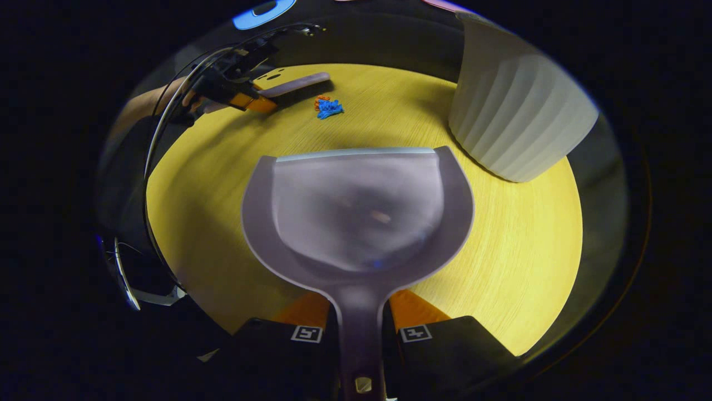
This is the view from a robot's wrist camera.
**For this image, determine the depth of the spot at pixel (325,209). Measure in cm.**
16.2 cm

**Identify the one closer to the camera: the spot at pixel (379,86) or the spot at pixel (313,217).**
The spot at pixel (313,217)

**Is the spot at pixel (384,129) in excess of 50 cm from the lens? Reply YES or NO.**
NO

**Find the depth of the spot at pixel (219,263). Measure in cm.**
16.2 cm

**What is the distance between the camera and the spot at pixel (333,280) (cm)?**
12.5 cm

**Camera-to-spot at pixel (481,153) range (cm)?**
17.1 cm

